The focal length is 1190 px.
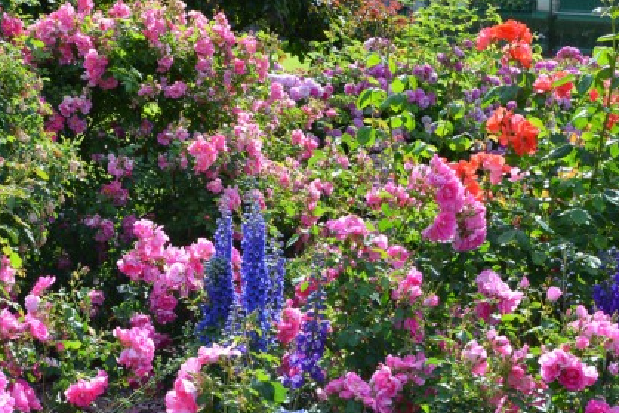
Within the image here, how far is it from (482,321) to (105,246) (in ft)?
6.23

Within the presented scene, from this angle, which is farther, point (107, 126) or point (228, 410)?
point (107, 126)

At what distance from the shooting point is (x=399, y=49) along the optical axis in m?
6.38

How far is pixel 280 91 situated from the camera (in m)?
5.86

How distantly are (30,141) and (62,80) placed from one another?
3.70ft

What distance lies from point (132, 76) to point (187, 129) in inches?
13.2

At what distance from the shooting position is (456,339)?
10.6ft

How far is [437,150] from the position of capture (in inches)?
216

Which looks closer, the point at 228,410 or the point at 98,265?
the point at 228,410

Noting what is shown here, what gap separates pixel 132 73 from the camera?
494cm

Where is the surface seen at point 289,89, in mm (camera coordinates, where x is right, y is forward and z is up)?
(-109, 6445, 632)

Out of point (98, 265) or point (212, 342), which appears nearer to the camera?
point (212, 342)

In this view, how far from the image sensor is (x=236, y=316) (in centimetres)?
299

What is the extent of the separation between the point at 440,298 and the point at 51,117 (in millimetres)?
2050

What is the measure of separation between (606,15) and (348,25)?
5.45 metres

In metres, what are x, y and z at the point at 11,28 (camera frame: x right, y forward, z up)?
(-1.27, 4.95, 0.75)

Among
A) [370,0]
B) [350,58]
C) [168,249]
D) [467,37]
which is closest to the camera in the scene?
[168,249]

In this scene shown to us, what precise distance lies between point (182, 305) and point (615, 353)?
5.50ft

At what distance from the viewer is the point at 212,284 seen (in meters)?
3.25

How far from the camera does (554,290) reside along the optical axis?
132 inches

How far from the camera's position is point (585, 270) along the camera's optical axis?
12.2 ft

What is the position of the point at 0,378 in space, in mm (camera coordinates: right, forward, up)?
(-707, 2708, -394)

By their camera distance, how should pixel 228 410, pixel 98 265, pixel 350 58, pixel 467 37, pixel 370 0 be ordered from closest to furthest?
pixel 228 410, pixel 98 265, pixel 467 37, pixel 350 58, pixel 370 0
